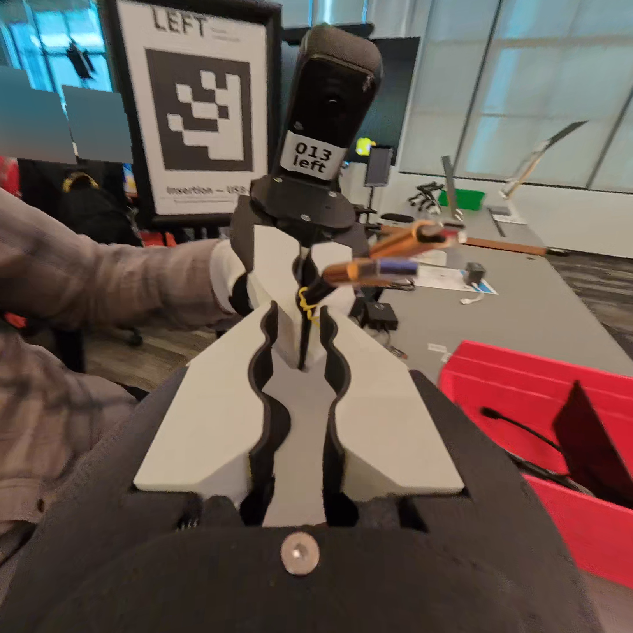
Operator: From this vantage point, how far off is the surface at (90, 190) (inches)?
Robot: approximately 50.7 in
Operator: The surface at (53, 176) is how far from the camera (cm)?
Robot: approximately 121.4 cm
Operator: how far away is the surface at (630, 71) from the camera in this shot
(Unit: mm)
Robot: approximately 3562 mm
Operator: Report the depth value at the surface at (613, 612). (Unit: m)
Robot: approximately 0.257 m
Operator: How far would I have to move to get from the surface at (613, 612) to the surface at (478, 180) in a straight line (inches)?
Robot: approximately 190.9 in
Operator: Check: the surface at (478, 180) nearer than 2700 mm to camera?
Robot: no
